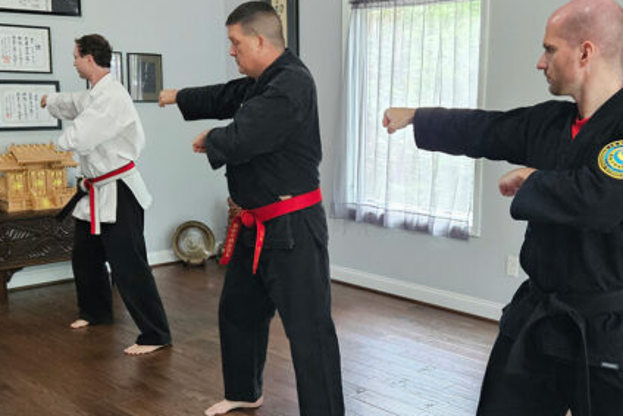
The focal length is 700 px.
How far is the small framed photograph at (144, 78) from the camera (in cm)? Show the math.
Edge pixels: (144, 52), (144, 102)
True size ≈ 37.1 cm
Apparent size = 102 - 52 = 50 px
Distance = focal length * true size / apparent size = 700 * 37.1 / 50 = 519.4 cm
